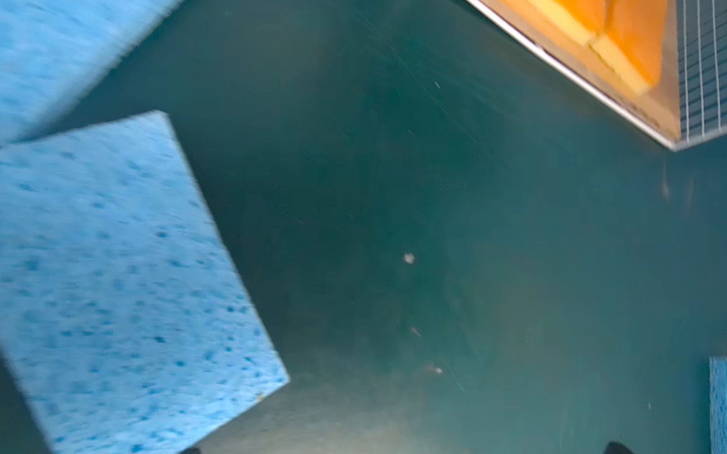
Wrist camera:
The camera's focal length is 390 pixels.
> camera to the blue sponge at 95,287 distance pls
152 millimetres
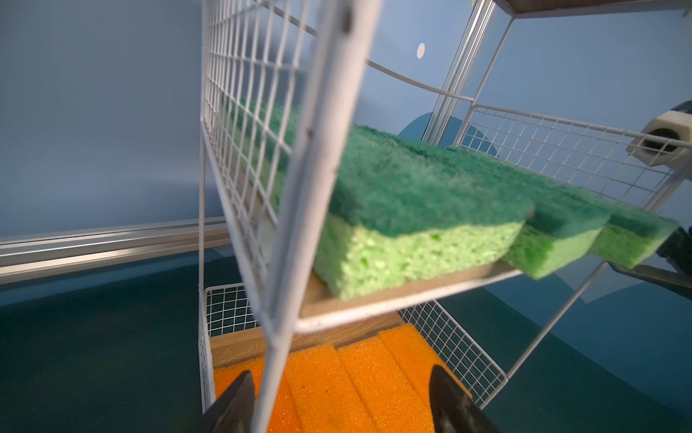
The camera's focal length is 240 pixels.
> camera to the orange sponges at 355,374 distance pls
281 millimetres
